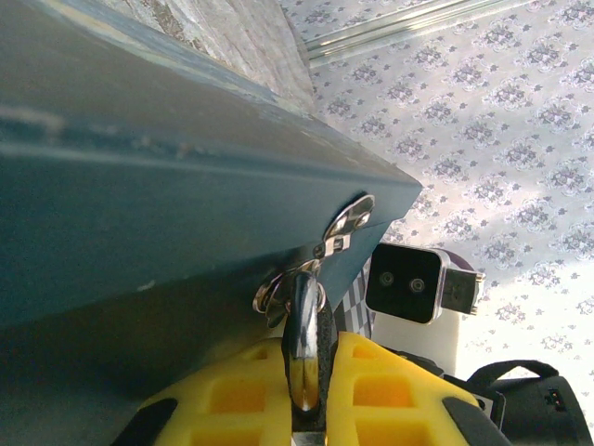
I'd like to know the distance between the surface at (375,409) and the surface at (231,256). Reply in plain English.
Straight line: 3.5 cm.
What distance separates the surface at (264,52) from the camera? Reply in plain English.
That's 48.4 cm.
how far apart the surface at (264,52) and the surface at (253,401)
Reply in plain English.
About 49.2 cm.
